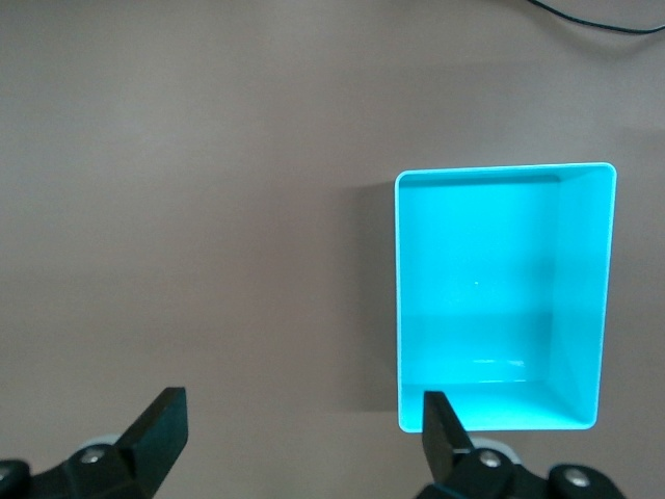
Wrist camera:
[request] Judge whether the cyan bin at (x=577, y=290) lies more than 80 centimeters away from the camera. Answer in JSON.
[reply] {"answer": false}
